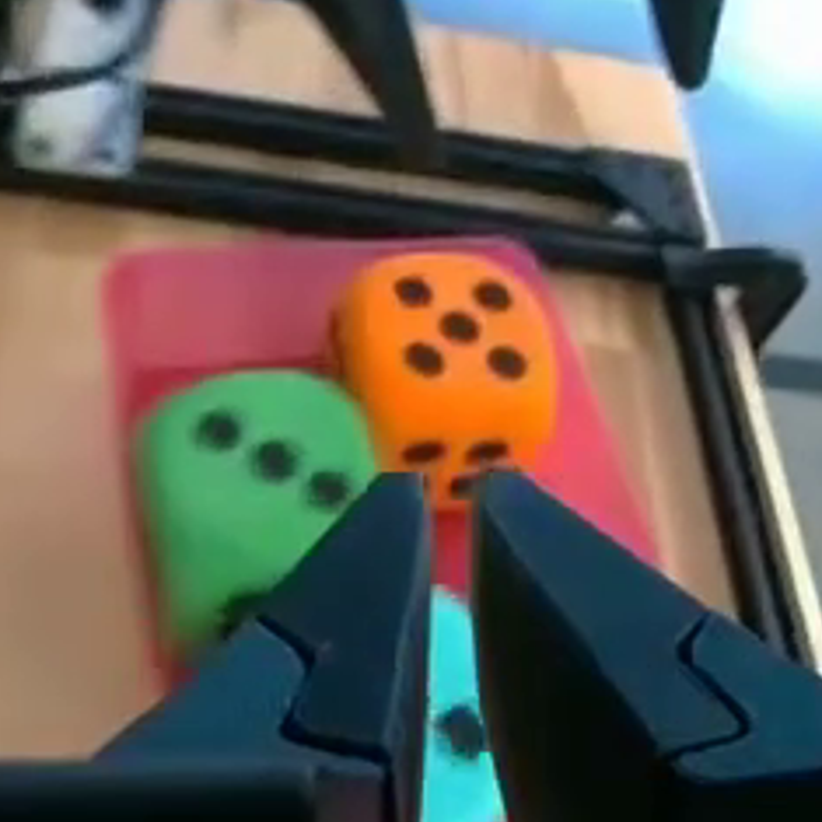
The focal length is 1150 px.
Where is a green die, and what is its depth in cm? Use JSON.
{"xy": [253, 449], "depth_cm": 38.8}
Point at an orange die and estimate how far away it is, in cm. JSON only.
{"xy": [442, 341], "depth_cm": 43.2}
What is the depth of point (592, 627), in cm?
7.3
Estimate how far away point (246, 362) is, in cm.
45.3
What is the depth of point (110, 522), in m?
0.450
